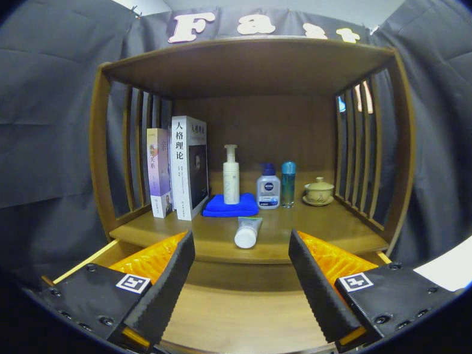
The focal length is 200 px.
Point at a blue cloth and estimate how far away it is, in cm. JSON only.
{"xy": [217, 208], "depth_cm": 45.3}
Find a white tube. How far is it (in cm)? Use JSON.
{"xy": [249, 223], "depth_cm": 33.6}
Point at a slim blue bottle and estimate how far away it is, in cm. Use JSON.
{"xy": [289, 167], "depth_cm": 49.2}
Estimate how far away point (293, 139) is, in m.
0.586
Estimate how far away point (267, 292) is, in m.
0.287
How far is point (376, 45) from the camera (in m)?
1.079
